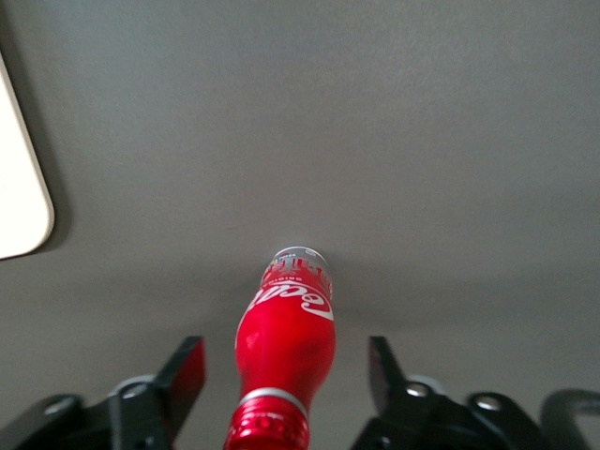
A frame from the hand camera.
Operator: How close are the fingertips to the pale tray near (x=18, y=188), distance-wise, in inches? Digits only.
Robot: 10.2
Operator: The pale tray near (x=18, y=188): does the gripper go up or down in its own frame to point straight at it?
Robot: up
